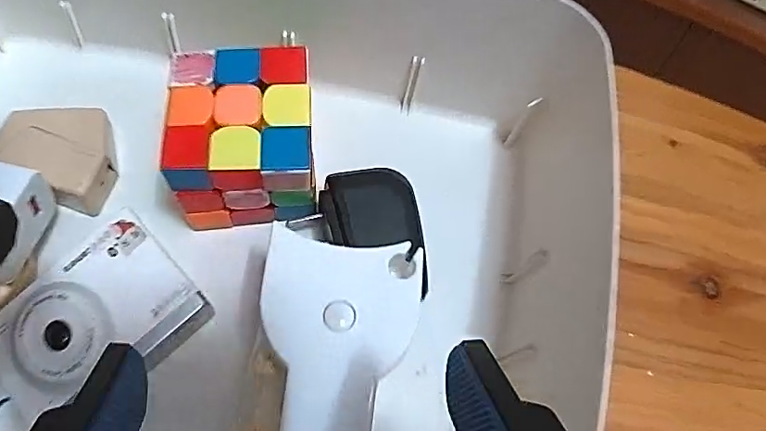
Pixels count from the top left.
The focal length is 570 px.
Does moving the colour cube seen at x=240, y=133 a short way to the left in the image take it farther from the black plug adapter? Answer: yes
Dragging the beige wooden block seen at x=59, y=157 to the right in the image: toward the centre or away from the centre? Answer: toward the centre
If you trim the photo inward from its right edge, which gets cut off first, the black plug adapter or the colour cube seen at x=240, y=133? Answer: the black plug adapter
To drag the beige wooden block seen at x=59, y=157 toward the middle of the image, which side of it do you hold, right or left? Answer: right
